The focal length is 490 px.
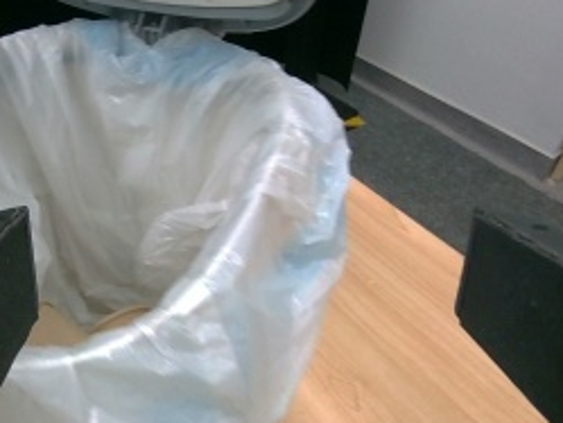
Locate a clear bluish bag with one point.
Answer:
[100,173]

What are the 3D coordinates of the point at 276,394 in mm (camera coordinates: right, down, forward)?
(-2, 67, 184)

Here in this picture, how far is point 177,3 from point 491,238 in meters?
0.210

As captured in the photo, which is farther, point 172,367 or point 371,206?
point 371,206

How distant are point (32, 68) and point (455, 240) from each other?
1.226m

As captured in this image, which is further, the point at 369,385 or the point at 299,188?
the point at 369,385

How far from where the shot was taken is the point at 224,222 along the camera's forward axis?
171mm

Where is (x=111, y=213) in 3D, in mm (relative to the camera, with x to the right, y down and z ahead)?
(-112, 2, 313)

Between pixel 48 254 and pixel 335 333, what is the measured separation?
0.237m

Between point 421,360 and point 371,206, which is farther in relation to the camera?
point 371,206

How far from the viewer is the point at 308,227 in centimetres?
21.8

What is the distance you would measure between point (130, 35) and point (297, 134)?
0.118 metres

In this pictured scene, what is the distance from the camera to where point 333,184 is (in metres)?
0.233

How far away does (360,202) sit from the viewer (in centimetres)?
53.7

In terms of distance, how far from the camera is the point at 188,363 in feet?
0.461

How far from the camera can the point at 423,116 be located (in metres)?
1.721

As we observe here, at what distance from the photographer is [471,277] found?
3.88 inches

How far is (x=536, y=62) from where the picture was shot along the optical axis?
1.406 m
